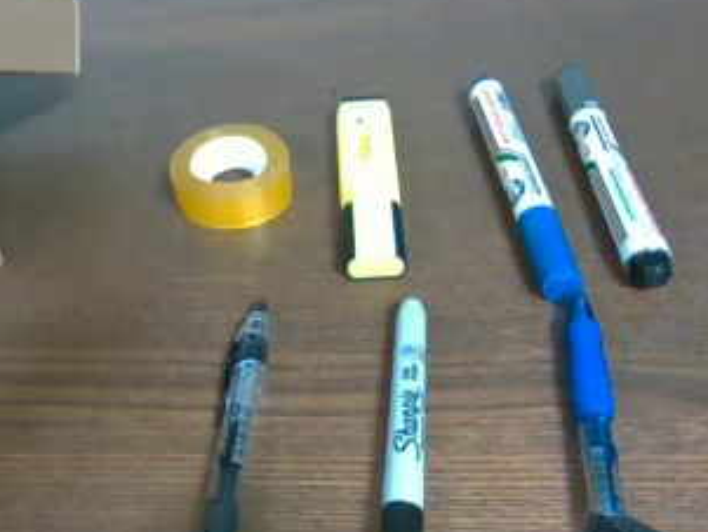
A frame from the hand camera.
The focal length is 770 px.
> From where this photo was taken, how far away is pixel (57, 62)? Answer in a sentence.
The distance from the camera to pixel (57, 62) is 36.1cm.
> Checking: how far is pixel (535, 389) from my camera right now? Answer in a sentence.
The distance from the camera to pixel (535, 389) is 27.6cm.
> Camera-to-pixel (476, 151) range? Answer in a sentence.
Pixel (476, 151) lies at roughly 37.2cm from the camera.
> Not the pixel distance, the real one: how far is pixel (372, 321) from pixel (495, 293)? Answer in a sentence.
The distance separating pixel (372, 321) and pixel (495, 293) is roughly 4.9cm.
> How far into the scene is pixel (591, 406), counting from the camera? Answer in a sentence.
Relative to the camera, pixel (591, 406) sits at a depth of 25.9cm.
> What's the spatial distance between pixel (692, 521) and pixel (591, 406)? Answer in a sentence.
The estimated distance from pixel (591, 406) to pixel (692, 521) is 4.2cm.
